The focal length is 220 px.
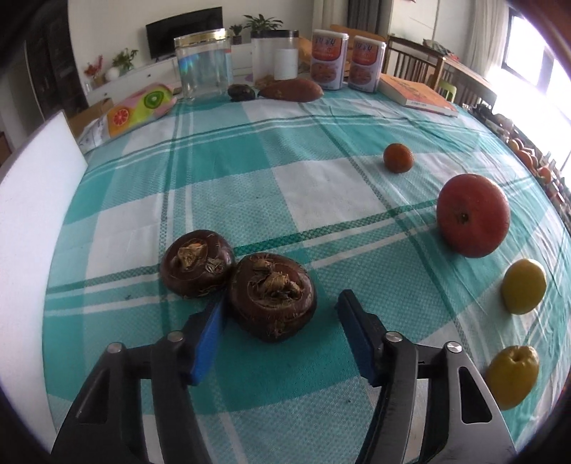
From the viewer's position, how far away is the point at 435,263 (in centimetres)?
13.8

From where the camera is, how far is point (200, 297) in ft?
0.391

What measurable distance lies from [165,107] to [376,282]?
354mm

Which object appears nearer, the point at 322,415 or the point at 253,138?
the point at 322,415

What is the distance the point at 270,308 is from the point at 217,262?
40 millimetres

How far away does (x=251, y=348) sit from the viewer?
4.26 inches

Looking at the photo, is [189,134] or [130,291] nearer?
[130,291]

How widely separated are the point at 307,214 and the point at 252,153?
0.093 meters

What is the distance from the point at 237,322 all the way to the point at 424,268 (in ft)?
0.431

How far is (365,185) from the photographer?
183 millimetres

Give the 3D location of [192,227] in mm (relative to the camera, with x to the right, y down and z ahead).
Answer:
(-67, -7, 154)

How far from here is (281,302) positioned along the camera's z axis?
0.331ft

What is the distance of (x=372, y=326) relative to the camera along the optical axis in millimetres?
80

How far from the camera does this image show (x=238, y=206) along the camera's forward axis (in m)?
0.166

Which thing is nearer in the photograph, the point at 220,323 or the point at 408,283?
the point at 220,323

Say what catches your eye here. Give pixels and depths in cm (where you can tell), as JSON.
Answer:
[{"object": "book", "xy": [416, 93], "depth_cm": 34.0}, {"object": "white foam board", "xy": [25, 228]}, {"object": "sweet potato", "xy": [291, 90], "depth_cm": 27.2}, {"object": "glass jar", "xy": [203, 64]}, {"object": "red apple", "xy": [473, 214]}, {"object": "plastic jar", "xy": [277, 54], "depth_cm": 27.3}]

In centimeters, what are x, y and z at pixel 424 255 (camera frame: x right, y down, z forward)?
(10.7, 1.5, 14.2)

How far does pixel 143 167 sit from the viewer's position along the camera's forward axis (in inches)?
7.83
